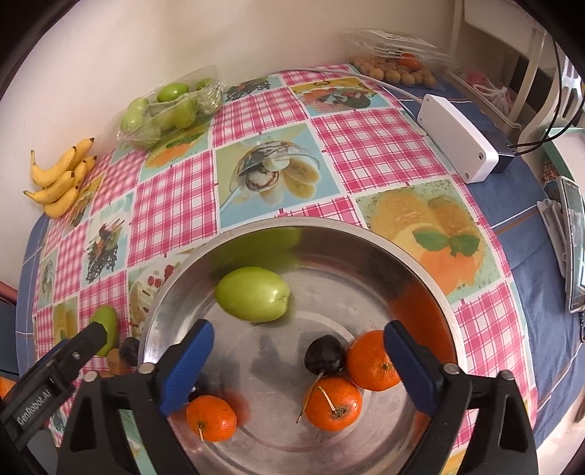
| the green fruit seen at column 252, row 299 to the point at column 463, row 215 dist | 0.205 m. |
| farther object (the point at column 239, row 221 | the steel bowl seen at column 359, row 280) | The point at column 239, row 221. |
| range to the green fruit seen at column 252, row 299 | 0.145 m. |
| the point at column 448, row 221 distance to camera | 0.172 m. |
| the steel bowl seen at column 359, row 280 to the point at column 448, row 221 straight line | 0.107 m. |
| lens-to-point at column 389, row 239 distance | 0.175 m. |
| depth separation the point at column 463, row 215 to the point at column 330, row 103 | 0.077 m. |
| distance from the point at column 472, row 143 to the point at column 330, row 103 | 0.189 m. |
